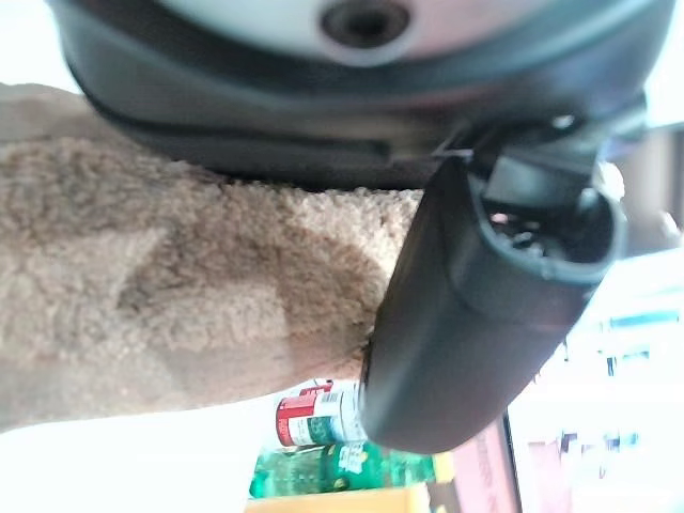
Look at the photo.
Query: Judging from the image, how far is pixel (262, 298) from pixel (203, 387)?
[1] 4.7 inches
[2] 0.6 inches
[3] 1.2 inches
[4] 2.4 inches
Result: [3] 1.2 inches
Query: Is the distance from the camera to pixel (203, 387) greater than the distance to pixel (417, 372)?
[1] Yes
[2] No
Result: [1] Yes
Query: How far is pixel (262, 298) from where the picture was taken?
[1] 4.9 inches
[2] 12.7 inches
[3] 3.1 inches
[4] 7.9 inches
Result: [3] 3.1 inches
Query: Give me the depth of pixel (29, 379).
[1] 1.3 inches
[2] 2.7 inches
Result: [2] 2.7 inches
Query: What's the camera's distance to pixel (424, 399)?
[1] 1.2 inches
[2] 0.8 inches
[3] 2.6 inches
[4] 1.7 inches
Result: [3] 2.6 inches
Query: Where along the depth axis is pixel (373, 171), counting from the camera?
[1] 2.7 inches
[2] 0.6 inches
[3] 1.6 inches
[4] 1.0 inches
Result: [1] 2.7 inches
Query: Tell me the distance from the viewpoint to pixel (372, 425).
[1] 3.0 inches
[2] 5.8 inches
[3] 0.8 inches
[4] 1.6 inches
Result: [1] 3.0 inches
